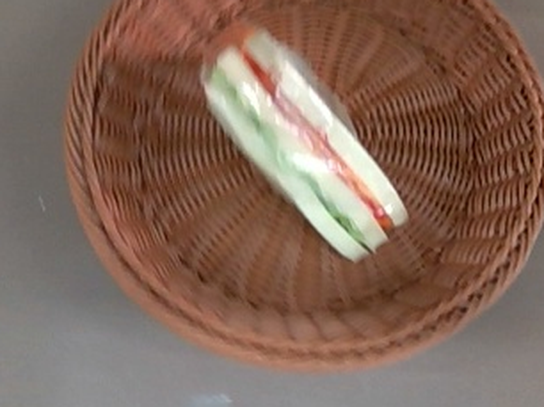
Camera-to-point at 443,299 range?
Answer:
15.3 in
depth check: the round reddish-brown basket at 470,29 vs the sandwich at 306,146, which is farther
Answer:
The round reddish-brown basket
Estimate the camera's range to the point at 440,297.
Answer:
15.6 in
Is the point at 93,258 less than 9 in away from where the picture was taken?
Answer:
No
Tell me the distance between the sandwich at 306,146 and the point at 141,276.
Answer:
4.6 in
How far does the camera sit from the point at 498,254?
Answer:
15.4 in
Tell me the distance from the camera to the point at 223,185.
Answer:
17.6 in
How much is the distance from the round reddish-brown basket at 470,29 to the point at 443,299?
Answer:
7.3 in
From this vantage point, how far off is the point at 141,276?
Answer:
15.3 in
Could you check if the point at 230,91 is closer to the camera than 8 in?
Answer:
No
